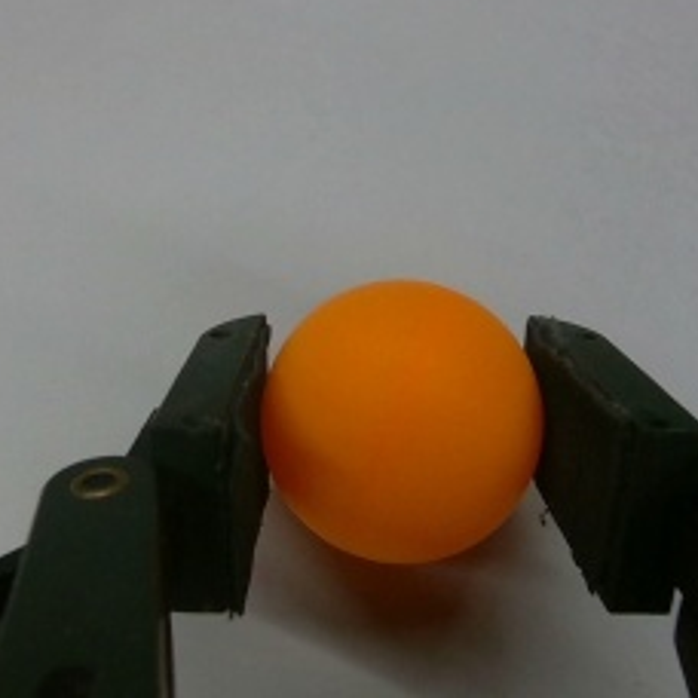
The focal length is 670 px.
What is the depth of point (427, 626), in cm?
10.5
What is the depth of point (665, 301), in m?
0.14
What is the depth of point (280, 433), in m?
0.09
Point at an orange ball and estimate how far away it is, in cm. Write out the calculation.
Location: (402, 399)
Endpoints: (401, 283), (401, 561)
Size in the image = 561 - 283 = 278 px
Real size ~ 3.6 cm
Distance from the camera = focal length * real size / size in the image = 670 * 3.6 / 278 = 8.7 cm
